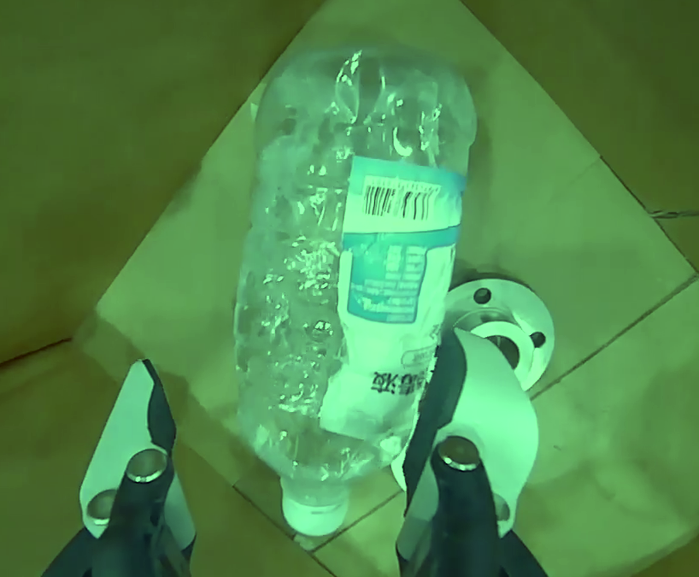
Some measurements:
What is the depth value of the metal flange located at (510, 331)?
16.5 cm
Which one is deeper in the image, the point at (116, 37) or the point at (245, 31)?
the point at (245, 31)
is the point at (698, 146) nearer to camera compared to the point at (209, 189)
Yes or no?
yes
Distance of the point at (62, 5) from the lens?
8.8 cm
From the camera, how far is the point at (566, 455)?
19.4 cm
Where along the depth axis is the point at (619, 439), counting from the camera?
19.0 cm
